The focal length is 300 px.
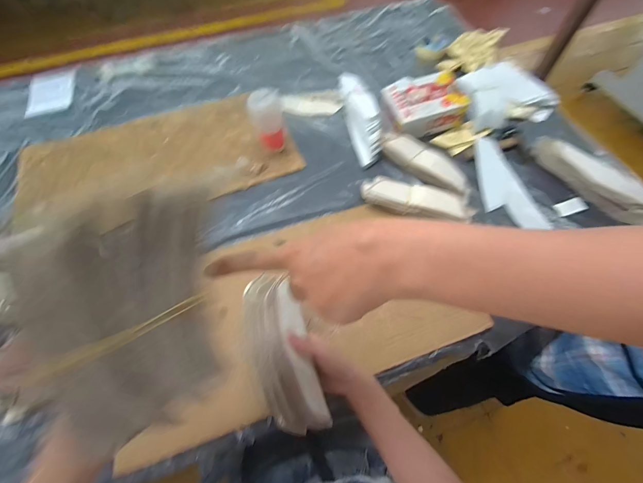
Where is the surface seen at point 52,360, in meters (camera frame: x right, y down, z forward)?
(-0.160, 0.071, 0.182)

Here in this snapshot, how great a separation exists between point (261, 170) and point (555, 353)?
2.135 feet

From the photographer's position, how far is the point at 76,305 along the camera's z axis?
0.18 meters

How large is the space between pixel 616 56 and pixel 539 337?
216.0 cm

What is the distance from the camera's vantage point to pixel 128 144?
66.6 centimetres

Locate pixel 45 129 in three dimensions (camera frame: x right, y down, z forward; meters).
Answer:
(-0.641, -0.261, 0.695)

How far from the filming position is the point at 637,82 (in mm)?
1581

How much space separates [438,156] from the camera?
61.3 cm

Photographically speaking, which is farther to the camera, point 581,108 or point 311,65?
point 581,108

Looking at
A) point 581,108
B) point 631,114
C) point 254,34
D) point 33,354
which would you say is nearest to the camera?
point 33,354

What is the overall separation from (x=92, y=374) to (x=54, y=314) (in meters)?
0.05

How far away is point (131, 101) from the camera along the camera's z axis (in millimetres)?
745

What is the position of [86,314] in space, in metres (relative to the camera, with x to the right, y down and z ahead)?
(-0.142, 0.044, 0.183)

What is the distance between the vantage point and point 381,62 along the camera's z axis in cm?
80.7

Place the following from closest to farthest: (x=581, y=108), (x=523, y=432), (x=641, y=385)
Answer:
1. (x=641, y=385)
2. (x=523, y=432)
3. (x=581, y=108)

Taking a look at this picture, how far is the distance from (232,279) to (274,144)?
1.021 feet

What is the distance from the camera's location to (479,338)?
463 mm

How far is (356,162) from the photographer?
2.135ft

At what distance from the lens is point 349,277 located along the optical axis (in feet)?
0.70

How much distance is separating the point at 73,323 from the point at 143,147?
1.994 feet

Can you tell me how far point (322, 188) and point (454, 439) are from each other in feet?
3.29

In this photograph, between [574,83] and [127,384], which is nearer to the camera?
[127,384]

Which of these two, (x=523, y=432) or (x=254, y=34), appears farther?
(x=523, y=432)
